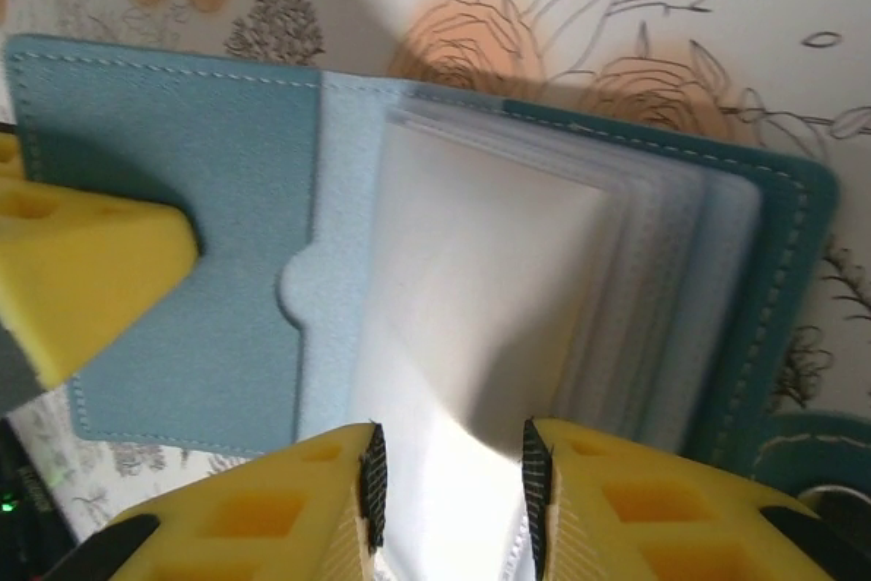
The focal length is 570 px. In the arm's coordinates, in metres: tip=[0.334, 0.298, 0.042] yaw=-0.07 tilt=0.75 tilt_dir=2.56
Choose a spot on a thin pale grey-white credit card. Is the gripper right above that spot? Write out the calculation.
Thin pale grey-white credit card: pixel (466, 318)
Going straight down, the gripper lands at: (481, 431)
Offset right in the picture ≈ -0.002 m
Offset up in the picture ≈ 0.020 m
Picture right, in the arm's axes = (cos(yaw), sin(yaw)) = (cos(-0.07), sin(-0.07)) = (0.998, -0.070)
Picture up, in the arm's axes = (-sin(yaw), cos(yaw)) = (0.070, 0.998)
Move = offset right · picture right + offset up · picture up = -0.002 · (0.998, -0.070) + 0.020 · (0.070, 0.998) = (-0.001, 0.020) m
Target = tip + move = (0.334, 0.298) + (-0.001, 0.020) = (0.333, 0.318) m
Distance to move = √((-0.001)² + 0.020²) = 0.02002 m
Lined up (within 0.02 m)? 0.02002 ≥ 0.02, so no
